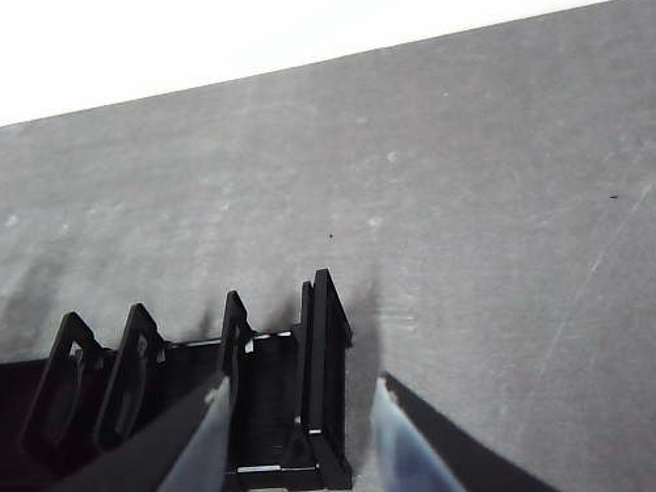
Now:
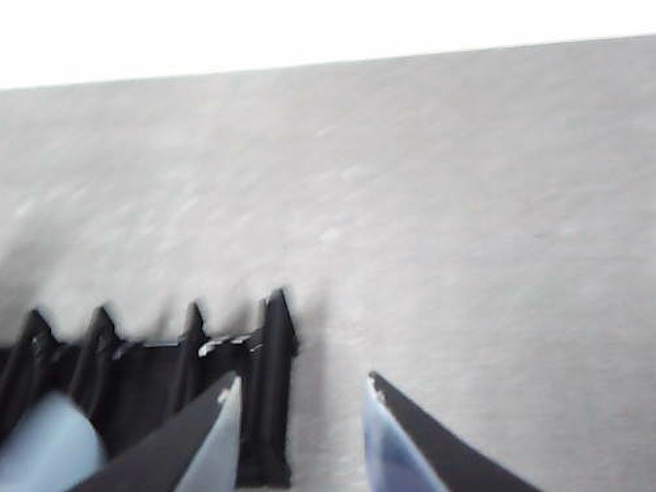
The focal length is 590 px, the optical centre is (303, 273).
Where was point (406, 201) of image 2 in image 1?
[458, 177]
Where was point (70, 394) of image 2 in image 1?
[107, 398]
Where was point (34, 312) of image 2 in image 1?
[71, 317]
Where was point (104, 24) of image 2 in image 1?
[136, 39]
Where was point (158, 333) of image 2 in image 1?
[203, 333]
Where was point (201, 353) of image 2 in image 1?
[248, 349]
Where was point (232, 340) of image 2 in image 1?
[278, 333]
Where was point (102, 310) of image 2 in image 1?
[140, 310]
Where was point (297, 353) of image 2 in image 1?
[350, 344]
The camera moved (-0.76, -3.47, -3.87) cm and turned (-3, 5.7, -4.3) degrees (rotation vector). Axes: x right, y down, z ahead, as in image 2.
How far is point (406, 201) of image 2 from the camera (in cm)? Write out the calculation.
Match in image 1: (458, 177)
Lens distortion: small
With the camera's turn undone = (458, 177) rotated by (3, -5.7, 4.3) degrees = (406, 157)
Disparity in y = 157 - 201 = -44 px
Pixels from centre = 157 - 273 = -116 px
Depth = (focal length · move down - pixels from centre · move ahead) / disparity = (590 · (-3.47) - (-116) · (-3.87)) / (-44) = (-2047.3 - 448.92) / (-44) = -2496.22 / (-44) = 56.7 cm
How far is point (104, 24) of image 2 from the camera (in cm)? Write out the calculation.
Match in image 1: (136, 39)
Lens distortion: small
With the camera's turn undone = (136, 39) rotated by (3, -5.7, 4.3) degrees = (86, -21)
Disparity in y = -21 - 24 = -45 px
Pixels from centre = -21 - 273 = -294 px
Depth = (focal length · move down - pixels from centre · move ahead) / disparity = (590 · (-3.47) - (-294) · (-3.87)) / (-45) = (-2047.3 - 1137.78) / (-45) = -3185.08 / (-45) = 70.8 cm
